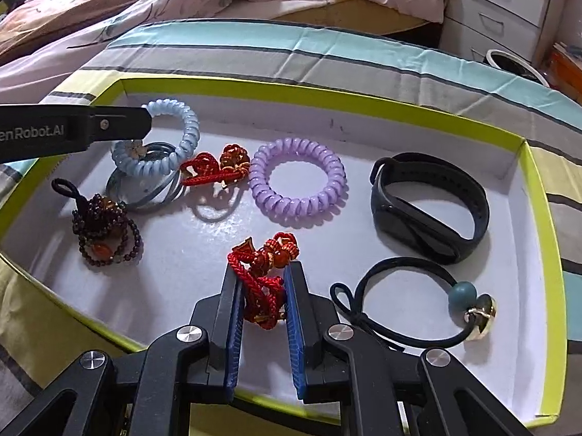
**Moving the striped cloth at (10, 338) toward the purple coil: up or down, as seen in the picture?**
up

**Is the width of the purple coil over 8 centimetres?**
no

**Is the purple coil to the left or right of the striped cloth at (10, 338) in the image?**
right

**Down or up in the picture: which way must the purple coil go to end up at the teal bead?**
down

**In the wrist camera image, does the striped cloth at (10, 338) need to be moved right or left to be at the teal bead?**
right

